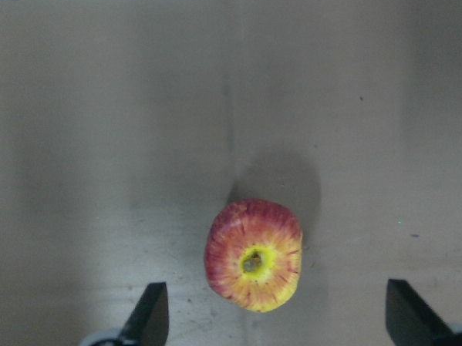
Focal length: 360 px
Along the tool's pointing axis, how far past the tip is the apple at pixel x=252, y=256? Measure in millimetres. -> Looks like 61 millimetres.
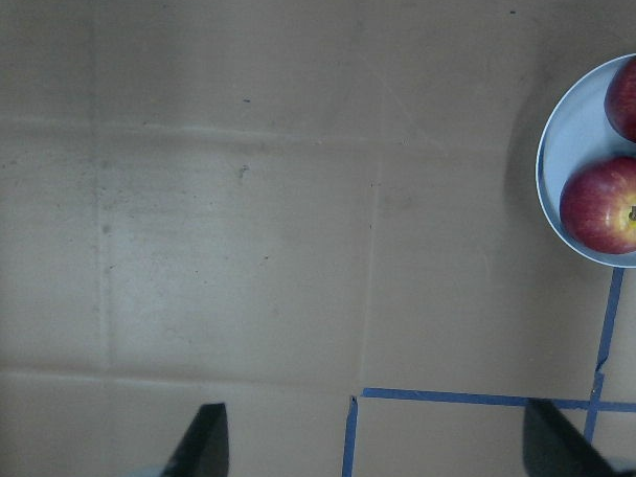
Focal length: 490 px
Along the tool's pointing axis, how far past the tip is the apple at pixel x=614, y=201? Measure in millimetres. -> Looks like 224 millimetres.
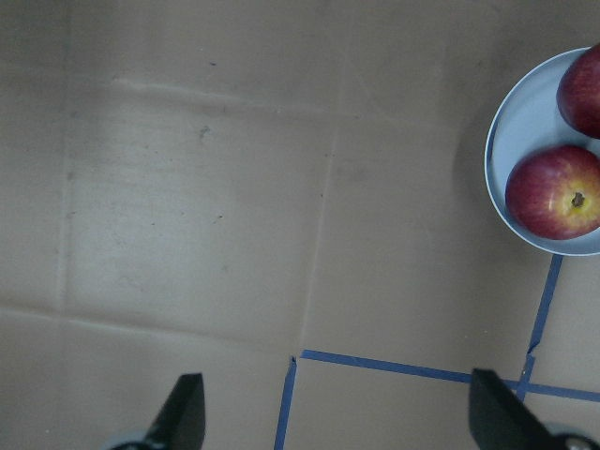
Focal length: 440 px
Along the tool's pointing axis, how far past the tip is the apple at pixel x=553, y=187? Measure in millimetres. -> Looks like 193 millimetres.
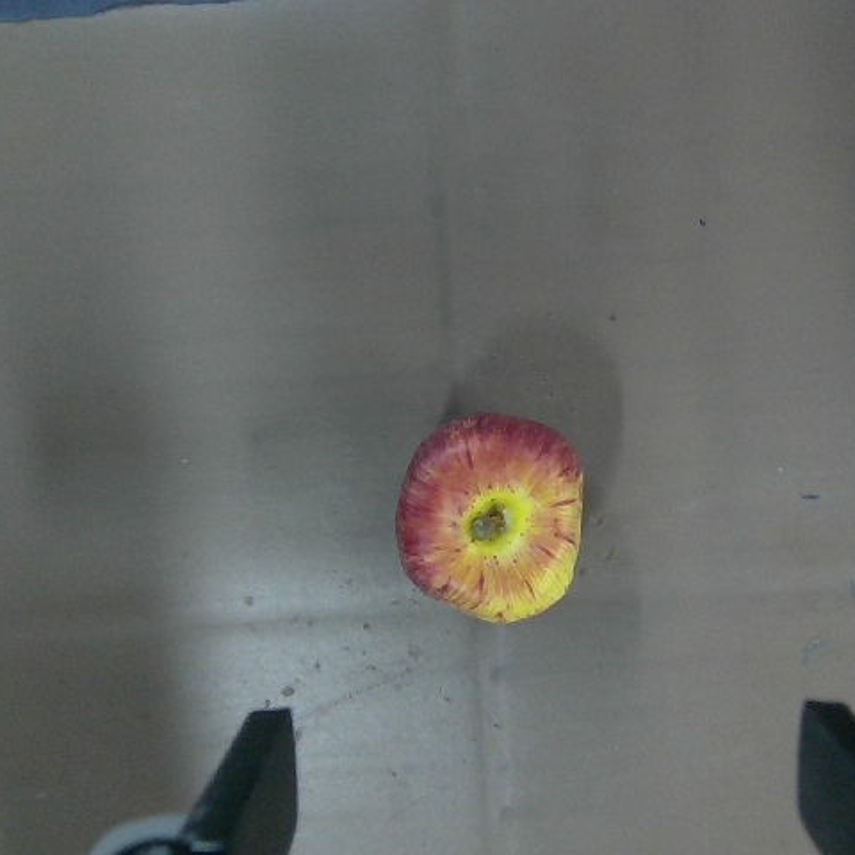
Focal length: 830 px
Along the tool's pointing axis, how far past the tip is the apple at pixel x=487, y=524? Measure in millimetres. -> Looks like 104 millimetres.
